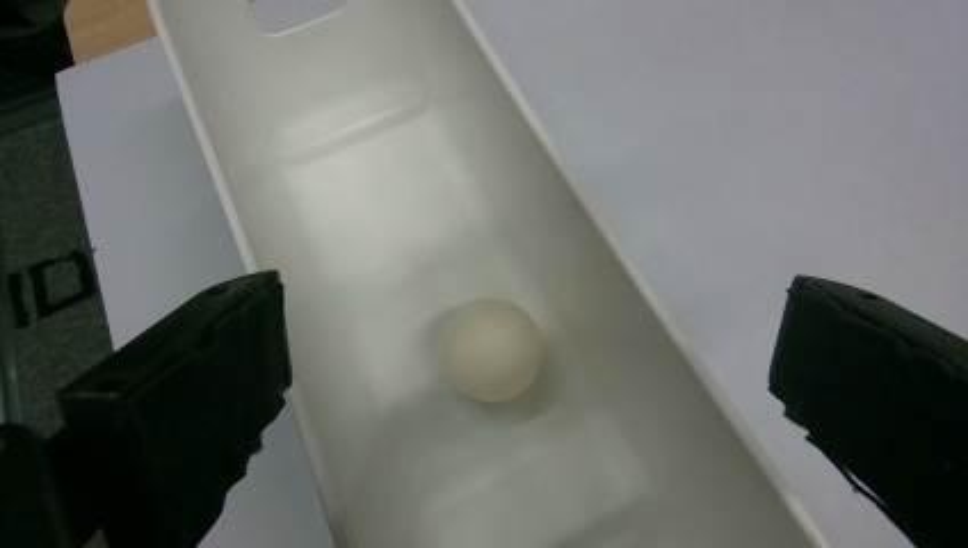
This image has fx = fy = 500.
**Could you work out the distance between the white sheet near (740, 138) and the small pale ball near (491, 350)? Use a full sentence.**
The small pale ball lies at a distance from the white sheet of about 0.176 m.

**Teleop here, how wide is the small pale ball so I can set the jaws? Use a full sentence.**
From the image, the width of the small pale ball is estimated at 0.040 m.

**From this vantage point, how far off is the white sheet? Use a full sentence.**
By my estimate, the white sheet is 0.255 m from the camera.

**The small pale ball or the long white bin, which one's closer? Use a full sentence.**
Of the two, the long white bin and the small pale ball, the one nearest the camera is the long white bin.

